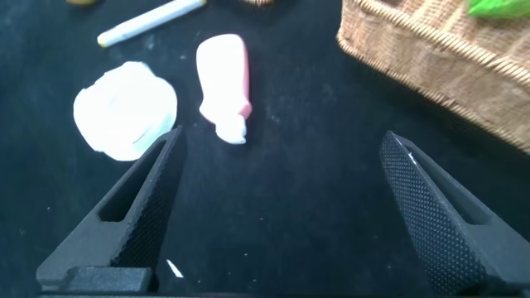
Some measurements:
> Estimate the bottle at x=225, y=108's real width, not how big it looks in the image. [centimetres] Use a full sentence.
The physical width of the bottle at x=225, y=108 comes out to 4.6 centimetres.
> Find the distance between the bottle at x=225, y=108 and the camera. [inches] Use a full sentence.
Measured from the camera, the bottle at x=225, y=108 is 10.1 inches away.
